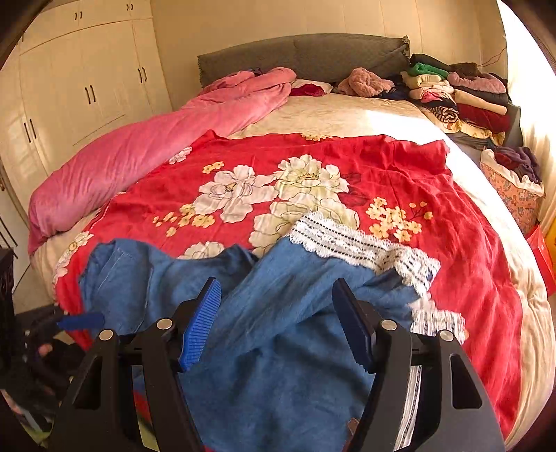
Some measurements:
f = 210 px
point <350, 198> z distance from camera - 34.2 cm
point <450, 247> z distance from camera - 22.1 cm
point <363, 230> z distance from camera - 28.7 cm
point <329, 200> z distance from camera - 34.0 cm
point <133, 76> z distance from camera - 162.4 cm
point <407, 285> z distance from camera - 18.1 cm
